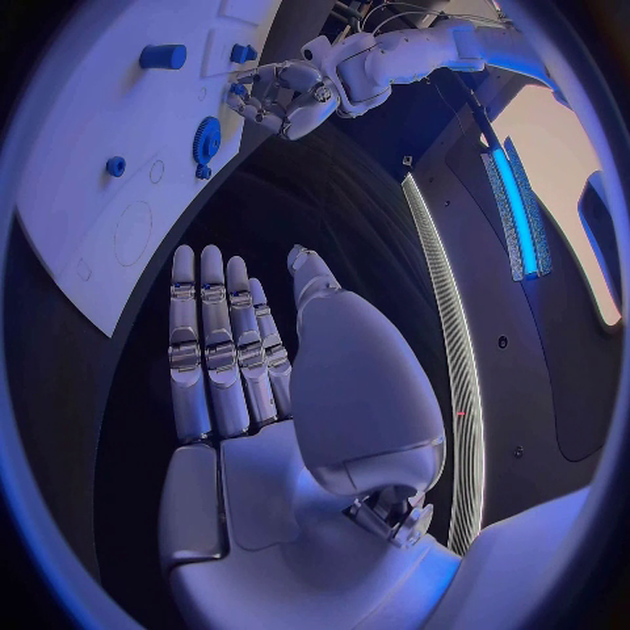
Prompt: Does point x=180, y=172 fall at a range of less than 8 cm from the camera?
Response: no

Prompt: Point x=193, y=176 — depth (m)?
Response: 0.208

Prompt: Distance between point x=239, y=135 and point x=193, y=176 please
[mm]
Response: 161

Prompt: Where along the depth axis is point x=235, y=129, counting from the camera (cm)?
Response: 25.5

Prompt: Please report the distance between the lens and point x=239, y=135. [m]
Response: 0.288

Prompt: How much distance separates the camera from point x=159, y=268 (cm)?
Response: 22.4

